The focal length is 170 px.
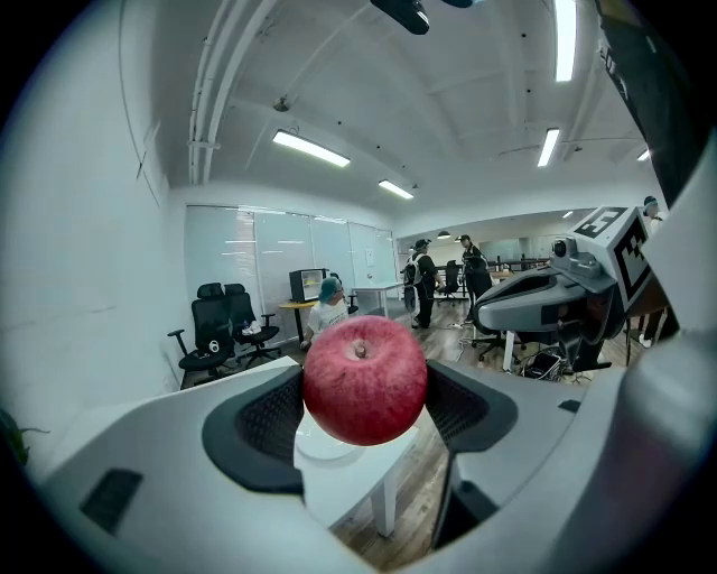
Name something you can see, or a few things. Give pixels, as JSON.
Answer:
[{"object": "white plate", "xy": [336, 445]}, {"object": "apple", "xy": [365, 381]}]

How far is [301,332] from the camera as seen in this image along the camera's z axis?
2.509 m

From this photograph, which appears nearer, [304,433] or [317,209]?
[304,433]

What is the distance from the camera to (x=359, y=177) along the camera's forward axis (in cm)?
367.9

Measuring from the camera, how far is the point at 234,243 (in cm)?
217.4

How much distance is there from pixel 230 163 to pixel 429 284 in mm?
3914

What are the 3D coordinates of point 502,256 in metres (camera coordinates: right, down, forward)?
(4.398, -0.880, 4.323)

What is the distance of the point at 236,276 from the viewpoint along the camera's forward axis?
220.7 cm

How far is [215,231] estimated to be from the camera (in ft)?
6.385

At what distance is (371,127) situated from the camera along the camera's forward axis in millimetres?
2313

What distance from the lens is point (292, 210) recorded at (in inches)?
113.66

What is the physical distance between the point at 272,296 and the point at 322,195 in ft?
7.760

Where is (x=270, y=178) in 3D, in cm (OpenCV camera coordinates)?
(-163.0, -189.9, 252.4)

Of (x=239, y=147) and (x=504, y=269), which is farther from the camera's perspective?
(x=504, y=269)

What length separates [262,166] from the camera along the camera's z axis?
93.83 inches

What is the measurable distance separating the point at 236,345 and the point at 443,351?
2772 millimetres

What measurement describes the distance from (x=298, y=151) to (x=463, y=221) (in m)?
4.221

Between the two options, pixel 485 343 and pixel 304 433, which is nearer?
pixel 304 433
